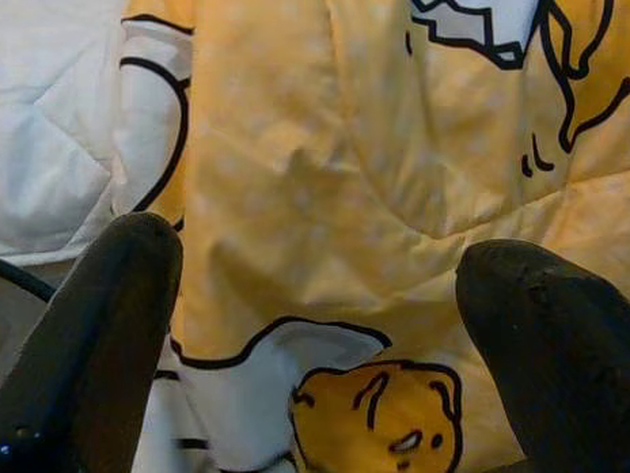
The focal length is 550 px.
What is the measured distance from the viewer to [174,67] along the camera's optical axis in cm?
33.9

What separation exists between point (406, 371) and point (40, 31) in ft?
1.21

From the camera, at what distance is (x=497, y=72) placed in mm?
340

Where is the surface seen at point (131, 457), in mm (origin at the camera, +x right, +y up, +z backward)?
(-26, -31, -77)

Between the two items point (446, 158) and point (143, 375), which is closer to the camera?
point (143, 375)

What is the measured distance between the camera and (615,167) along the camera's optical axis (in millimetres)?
357

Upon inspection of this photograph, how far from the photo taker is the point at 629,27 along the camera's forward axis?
34.4cm

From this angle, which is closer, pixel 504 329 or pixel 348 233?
pixel 504 329

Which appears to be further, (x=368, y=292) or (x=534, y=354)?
(x=368, y=292)

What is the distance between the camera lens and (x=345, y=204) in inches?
13.32

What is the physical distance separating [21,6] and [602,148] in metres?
0.44

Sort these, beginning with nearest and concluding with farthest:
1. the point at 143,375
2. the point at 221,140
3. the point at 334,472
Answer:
the point at 143,375, the point at 221,140, the point at 334,472

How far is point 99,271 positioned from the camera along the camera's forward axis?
0.250 feet

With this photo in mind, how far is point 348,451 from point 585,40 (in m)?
0.33

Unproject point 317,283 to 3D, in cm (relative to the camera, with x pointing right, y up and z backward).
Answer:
(0.1, -3.0, -36.1)

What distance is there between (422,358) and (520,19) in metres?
0.23

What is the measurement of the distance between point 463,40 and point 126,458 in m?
0.33

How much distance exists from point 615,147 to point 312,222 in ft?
0.64

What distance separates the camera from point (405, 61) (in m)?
0.33

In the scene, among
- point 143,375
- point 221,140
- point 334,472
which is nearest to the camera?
point 143,375

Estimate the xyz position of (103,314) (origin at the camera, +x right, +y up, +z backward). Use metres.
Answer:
(-0.027, -0.010, -0.068)

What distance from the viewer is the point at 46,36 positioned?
0.38m

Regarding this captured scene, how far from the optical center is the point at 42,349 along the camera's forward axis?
0.06m
